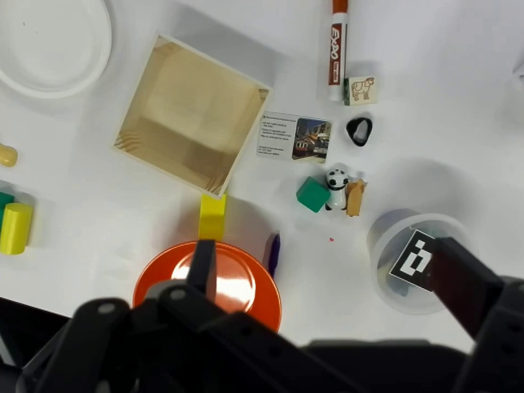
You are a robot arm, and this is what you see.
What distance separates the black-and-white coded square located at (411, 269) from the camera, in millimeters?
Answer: 444 millimeters
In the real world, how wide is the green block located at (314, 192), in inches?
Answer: 1.4 inches
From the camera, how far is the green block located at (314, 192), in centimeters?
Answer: 47.7 centimeters
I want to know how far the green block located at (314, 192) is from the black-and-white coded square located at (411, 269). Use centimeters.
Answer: 13.7 centimeters
